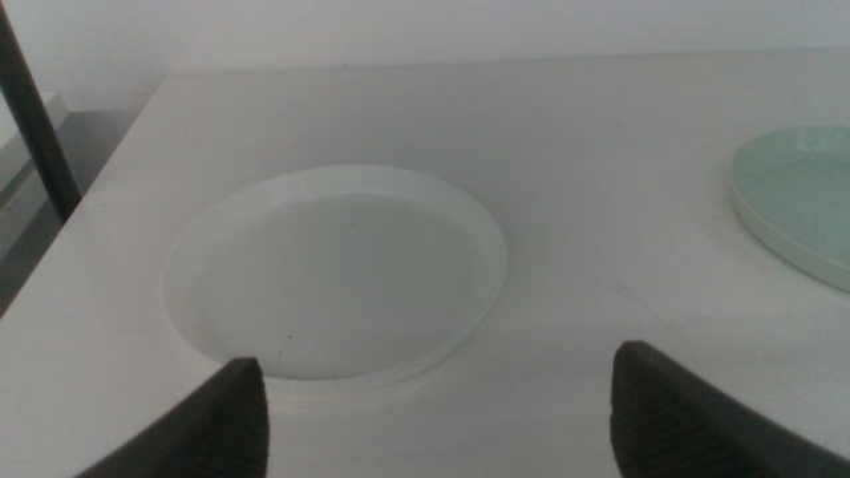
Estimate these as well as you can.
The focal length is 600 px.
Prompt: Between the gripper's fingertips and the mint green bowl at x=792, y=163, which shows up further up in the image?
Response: In the image, the mint green bowl at x=792, y=163 appears further up.

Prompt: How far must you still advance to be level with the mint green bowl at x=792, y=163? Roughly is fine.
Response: About 33 cm.

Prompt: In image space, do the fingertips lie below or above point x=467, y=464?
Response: The fingertips appear above point x=467, y=464 in the picture.

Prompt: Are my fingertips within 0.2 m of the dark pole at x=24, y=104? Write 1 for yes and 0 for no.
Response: 0

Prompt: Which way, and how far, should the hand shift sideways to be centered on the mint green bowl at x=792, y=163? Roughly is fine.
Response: 26 cm to the right, roughly.

